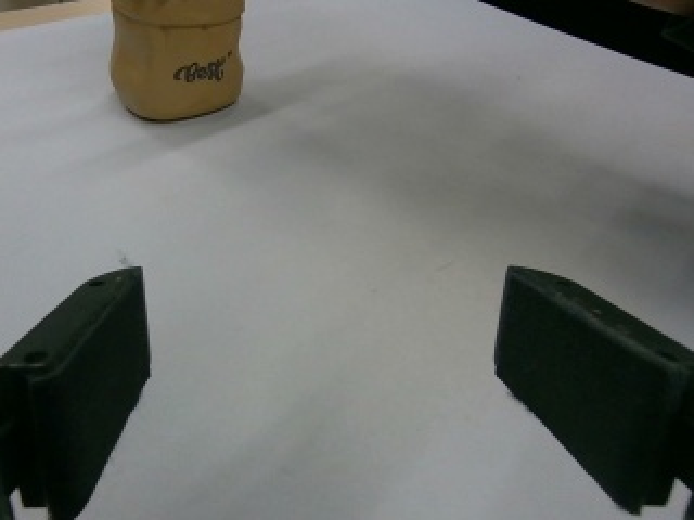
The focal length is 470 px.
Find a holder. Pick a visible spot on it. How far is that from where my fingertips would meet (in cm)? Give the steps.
Where the fingertips would meet: at (326, 291), depth ≈ 11.4 cm
Holder: at (176, 59), depth ≈ 27.0 cm
Forward = object depth - fingertip depth = 27.0 - 11.4 = 15.6 cm
Right of the fingertips ≈ -7.3 cm
Down from the fingertips ≈ -12.3 cm
Straight-line distance = √(forward² + right² + down²) = √(15.6² + (-7.3)² + (-12.3)²) = 21.2 cm
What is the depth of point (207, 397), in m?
0.17
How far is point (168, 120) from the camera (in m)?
0.30
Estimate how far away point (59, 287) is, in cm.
20.0
